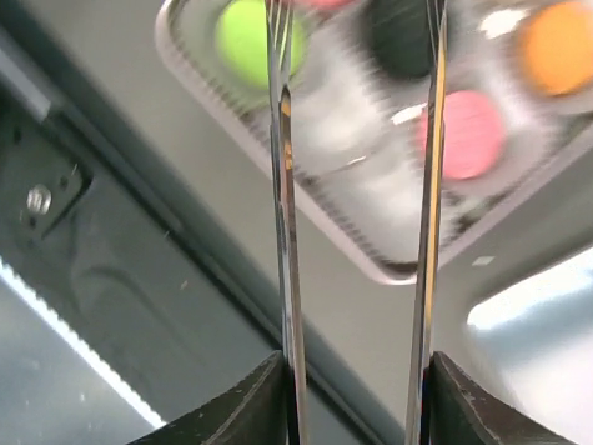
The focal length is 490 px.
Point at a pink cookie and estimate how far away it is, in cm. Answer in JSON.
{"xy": [475, 126], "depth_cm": 24.7}
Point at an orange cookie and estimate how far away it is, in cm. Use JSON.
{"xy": [563, 40], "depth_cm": 23.4}
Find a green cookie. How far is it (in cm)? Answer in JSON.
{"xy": [241, 40], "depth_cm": 25.3}
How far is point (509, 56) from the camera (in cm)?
23.4
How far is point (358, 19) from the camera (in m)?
0.238
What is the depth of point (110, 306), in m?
0.354
